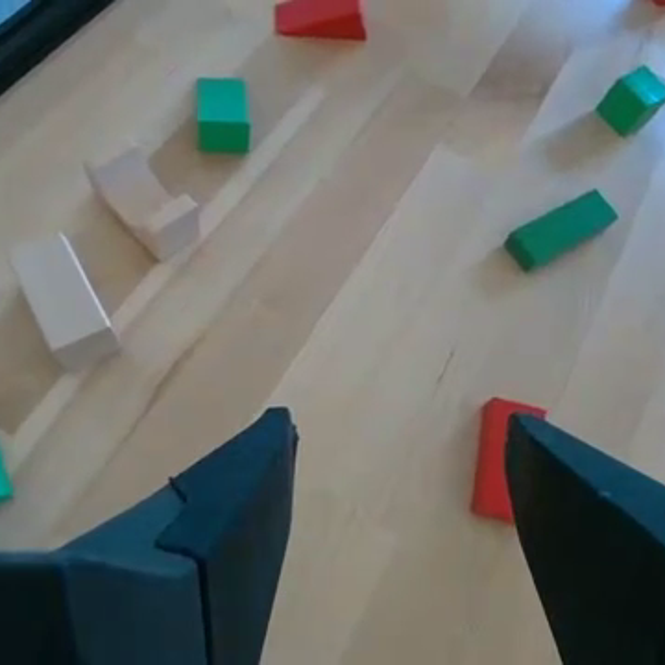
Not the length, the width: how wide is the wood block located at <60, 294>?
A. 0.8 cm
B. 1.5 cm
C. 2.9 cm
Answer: C.
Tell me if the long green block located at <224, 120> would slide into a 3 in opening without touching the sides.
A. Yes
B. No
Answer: A.
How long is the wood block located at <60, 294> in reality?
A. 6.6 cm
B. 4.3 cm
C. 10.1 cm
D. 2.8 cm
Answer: A.
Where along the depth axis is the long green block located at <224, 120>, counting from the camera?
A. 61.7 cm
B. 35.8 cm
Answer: B.
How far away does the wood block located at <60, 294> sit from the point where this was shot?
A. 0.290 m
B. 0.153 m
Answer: A.
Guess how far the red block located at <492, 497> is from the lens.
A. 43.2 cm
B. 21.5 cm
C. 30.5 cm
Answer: C.
